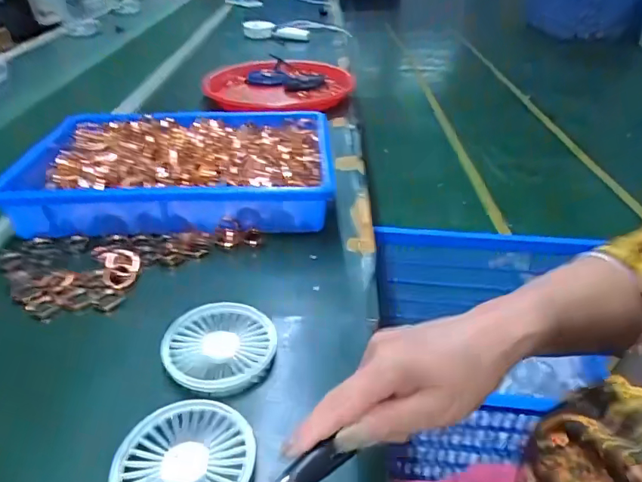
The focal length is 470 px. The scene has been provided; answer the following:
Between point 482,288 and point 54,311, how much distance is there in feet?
3.282

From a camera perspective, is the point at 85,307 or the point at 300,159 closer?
the point at 85,307

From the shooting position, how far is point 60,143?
604 mm

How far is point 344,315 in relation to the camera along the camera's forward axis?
0.432m

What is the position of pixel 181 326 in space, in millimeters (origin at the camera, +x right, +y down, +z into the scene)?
(-119, 73, 406)

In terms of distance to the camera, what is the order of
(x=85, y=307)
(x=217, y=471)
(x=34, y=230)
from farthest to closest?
1. (x=34, y=230)
2. (x=85, y=307)
3. (x=217, y=471)

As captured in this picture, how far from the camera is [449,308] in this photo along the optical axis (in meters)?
1.217

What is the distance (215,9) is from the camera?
1.675m

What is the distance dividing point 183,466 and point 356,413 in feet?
0.417

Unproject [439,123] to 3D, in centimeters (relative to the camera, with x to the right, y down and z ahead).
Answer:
(54.8, -54.1, 218.0)

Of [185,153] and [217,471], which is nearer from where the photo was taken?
[217,471]

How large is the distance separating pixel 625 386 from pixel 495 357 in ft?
0.223

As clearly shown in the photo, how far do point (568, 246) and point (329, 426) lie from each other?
3.249 feet

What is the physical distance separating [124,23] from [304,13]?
0.578 meters

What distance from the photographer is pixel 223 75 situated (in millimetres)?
963

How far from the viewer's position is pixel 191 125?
0.632 m

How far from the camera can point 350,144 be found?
72.3cm

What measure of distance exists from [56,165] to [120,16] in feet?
3.678

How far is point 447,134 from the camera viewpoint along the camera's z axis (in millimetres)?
2197

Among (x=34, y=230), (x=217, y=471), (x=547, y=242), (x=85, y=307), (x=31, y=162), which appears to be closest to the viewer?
(x=217, y=471)

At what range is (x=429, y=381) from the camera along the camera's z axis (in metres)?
0.266

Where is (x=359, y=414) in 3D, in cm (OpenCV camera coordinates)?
(2.2, 9.8, 26.8)

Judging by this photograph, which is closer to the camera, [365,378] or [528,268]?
[365,378]
